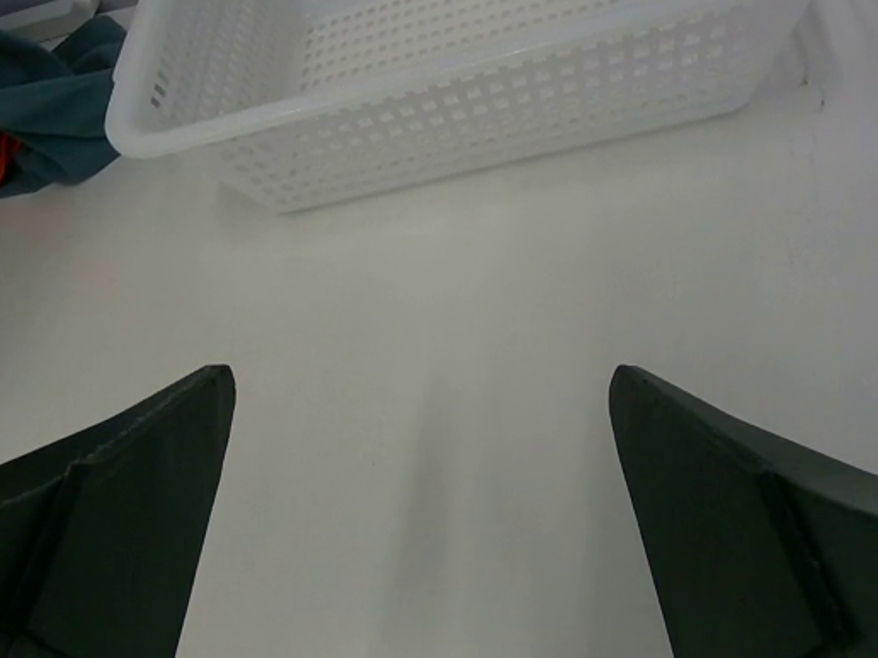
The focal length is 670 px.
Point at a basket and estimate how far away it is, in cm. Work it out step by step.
Pixel: (387, 153)
Endpoints: (125, 46), (778, 46)
Apparent span = 778 - 125 = 653 px
Actual span ≈ 31.9 cm
Distance = focal length * actual span / apparent span = 670 * 31.9 / 653 = 32.7 cm
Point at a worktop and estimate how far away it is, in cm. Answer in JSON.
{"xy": [438, 306], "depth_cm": 33.4}
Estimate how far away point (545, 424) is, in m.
0.286
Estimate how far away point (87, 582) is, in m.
0.086
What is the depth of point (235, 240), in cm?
40.4
